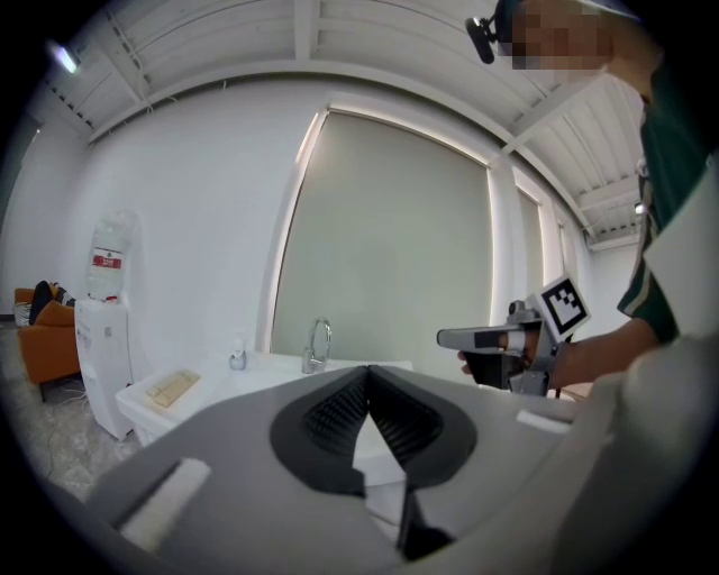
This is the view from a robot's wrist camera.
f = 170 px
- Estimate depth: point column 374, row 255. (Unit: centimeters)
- 97.0 centimeters, roughly.
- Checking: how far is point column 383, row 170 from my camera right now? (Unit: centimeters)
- Looks like 102.0 centimeters.
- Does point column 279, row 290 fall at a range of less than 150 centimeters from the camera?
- Yep
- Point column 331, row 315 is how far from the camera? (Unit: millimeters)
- 903 millimeters or so.
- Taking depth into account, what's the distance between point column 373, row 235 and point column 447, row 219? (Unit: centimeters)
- That's roughly 58.6 centimeters.
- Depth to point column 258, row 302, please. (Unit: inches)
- Roughly 27.0 inches.
